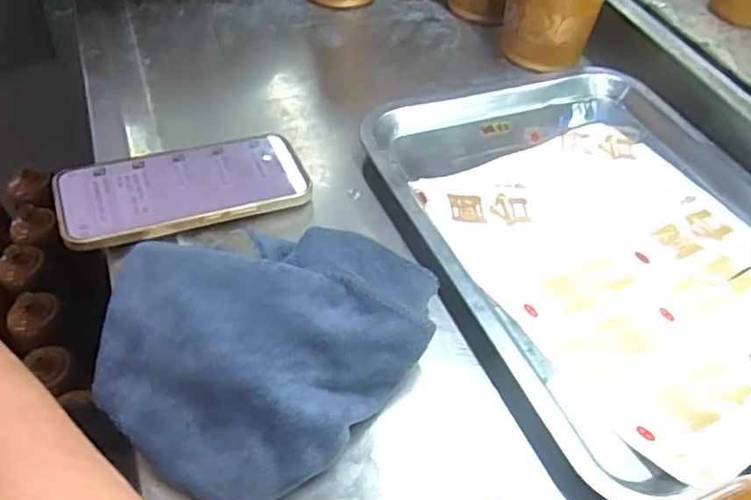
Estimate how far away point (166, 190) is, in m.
0.409
